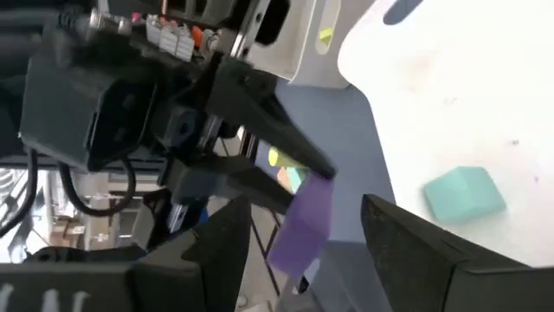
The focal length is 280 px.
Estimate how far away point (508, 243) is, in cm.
18.0
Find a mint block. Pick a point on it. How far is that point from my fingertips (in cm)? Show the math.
Where the fingertips would meet: pixel (304, 204), depth ~ 10.9 cm
Mint block: pixel (464, 192), depth ~ 17.6 cm
Forward = object depth - fingertip depth = 17.6 - 10.9 = 6.7 cm
Right of the fingertips ~ 10.8 cm
Down from the fingertips ~ 0.4 cm
Distance = sqrt(forward**2 + right**2 + down**2) = sqrt(6.7**2 + 10.8**2 + 0.4**2) = 12.7 cm
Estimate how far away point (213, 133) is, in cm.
17.6
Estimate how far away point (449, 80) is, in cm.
21.9
